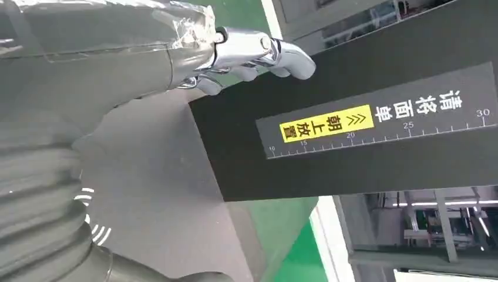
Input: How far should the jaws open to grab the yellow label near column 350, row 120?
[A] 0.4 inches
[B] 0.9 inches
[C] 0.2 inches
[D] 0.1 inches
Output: B
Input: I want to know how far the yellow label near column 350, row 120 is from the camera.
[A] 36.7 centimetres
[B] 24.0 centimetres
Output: B
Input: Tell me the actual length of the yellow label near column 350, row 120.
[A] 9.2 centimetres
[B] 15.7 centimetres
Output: A
